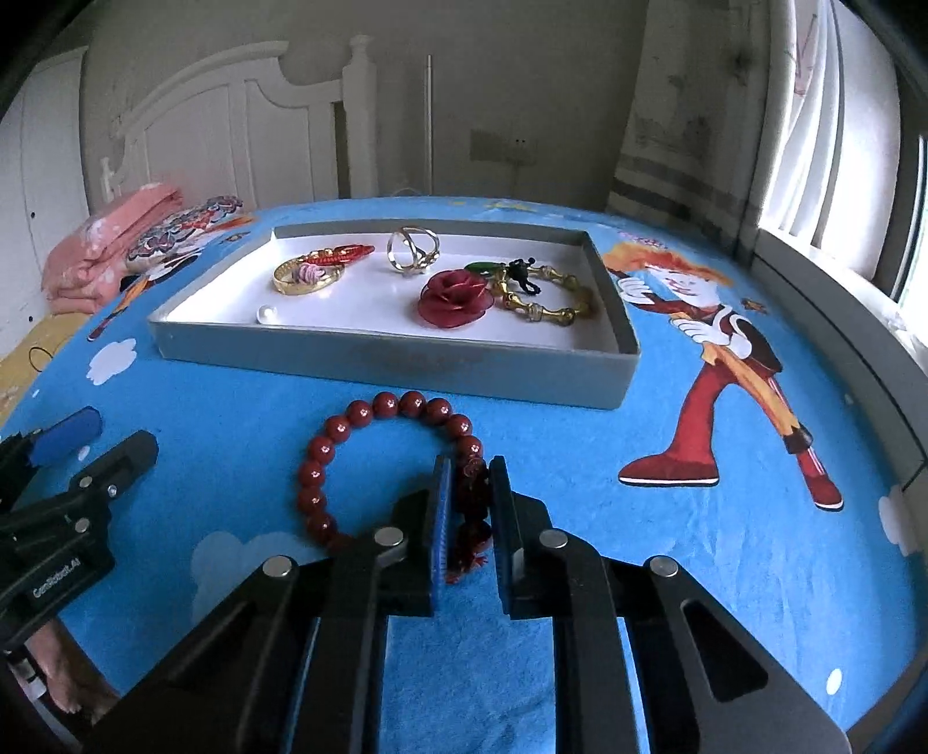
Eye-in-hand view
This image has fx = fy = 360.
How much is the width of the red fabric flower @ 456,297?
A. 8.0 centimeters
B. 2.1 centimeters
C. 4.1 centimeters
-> C
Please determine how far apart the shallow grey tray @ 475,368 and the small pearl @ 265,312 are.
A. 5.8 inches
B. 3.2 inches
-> A
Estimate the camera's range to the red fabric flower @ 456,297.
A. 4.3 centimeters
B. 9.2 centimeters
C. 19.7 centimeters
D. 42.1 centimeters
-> C
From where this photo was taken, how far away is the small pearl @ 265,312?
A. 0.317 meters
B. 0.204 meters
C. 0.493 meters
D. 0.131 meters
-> B
